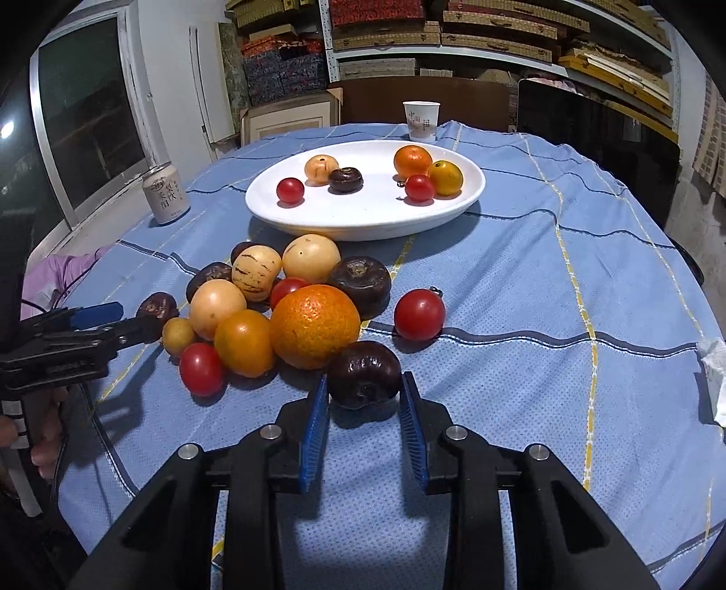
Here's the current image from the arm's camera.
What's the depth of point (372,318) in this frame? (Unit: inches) 6.9 in
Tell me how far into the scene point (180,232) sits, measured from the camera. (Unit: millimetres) 309 mm
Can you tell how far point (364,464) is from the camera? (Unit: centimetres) 11.2 cm
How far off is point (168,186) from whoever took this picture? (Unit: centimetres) 30.8 cm
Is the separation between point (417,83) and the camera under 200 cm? yep
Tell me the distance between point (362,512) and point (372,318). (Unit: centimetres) 11.3 cm
